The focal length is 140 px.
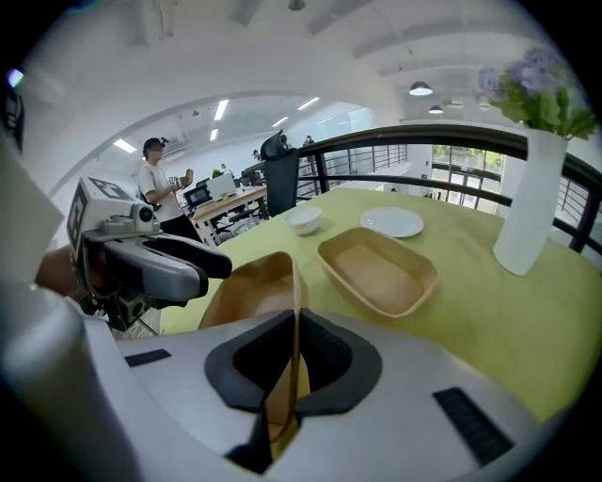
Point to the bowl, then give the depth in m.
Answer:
(304, 219), 0.352 m

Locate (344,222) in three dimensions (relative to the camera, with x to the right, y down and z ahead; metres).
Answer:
(0.122, -0.035, 0.361)

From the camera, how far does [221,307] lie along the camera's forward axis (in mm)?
160

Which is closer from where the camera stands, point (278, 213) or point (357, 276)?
point (357, 276)

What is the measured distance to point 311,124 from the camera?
161.40 inches

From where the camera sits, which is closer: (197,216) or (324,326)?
(324,326)

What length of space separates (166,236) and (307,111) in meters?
5.731

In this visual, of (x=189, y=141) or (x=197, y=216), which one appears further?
(x=189, y=141)

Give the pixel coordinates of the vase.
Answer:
[534,203]

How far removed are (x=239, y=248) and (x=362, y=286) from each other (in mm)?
335

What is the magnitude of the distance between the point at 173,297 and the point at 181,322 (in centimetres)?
23.2

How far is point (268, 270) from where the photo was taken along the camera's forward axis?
0.559 ft

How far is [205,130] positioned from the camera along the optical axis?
3451mm

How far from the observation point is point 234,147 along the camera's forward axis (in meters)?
4.071

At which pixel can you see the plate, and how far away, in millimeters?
(392, 221), 297 millimeters

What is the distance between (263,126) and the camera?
4.174 metres

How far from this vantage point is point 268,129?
4.287 metres

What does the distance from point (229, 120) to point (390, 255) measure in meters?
5.653

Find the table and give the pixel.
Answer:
(488, 320)

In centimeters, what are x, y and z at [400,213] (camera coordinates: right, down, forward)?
(26.4, -5.9, 31.9)

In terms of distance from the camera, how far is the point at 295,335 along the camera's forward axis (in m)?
0.097
